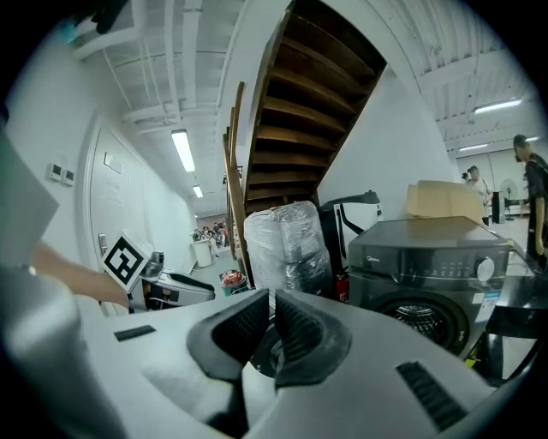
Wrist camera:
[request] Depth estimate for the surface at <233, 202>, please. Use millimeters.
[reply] 1638 millimeters
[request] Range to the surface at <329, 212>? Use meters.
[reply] 1.370 meters
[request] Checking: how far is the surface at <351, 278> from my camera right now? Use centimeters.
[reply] 47.4 centimeters
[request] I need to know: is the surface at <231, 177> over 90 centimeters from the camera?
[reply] yep
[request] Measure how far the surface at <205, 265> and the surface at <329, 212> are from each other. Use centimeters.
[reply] 347.1 centimeters
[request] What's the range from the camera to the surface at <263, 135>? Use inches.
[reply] 42.1 inches
